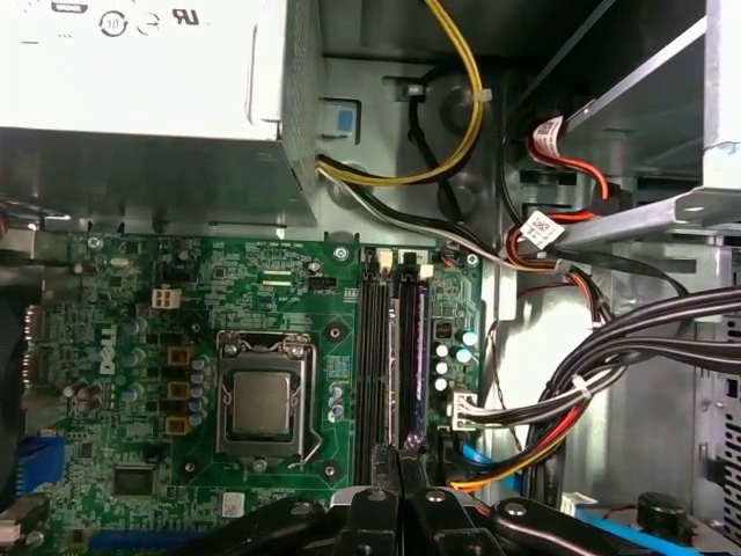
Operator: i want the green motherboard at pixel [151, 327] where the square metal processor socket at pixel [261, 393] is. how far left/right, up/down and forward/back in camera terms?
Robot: right by 6.0 centimeters, down by 3.4 centimeters and back by 0.4 centimeters
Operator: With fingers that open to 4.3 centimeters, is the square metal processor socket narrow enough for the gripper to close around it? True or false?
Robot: true
